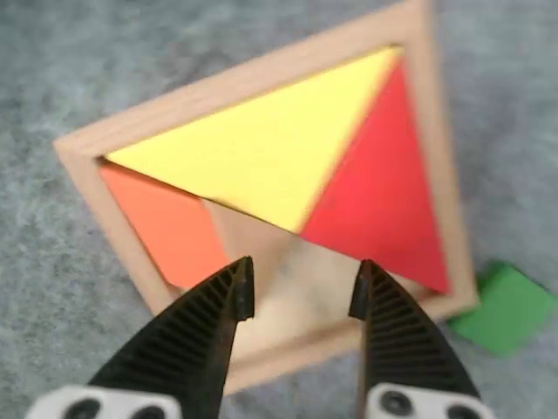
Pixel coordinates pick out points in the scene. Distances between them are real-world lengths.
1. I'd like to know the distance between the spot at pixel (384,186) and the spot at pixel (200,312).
8.1 centimeters.
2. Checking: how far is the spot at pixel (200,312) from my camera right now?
10.1 centimeters.
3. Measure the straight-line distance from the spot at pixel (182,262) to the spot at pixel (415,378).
9.2 centimeters.
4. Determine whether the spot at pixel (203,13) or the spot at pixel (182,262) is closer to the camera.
The spot at pixel (203,13).
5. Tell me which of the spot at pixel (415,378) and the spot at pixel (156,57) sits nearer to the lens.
The spot at pixel (415,378).
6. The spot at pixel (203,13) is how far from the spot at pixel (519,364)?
21.8 centimeters.
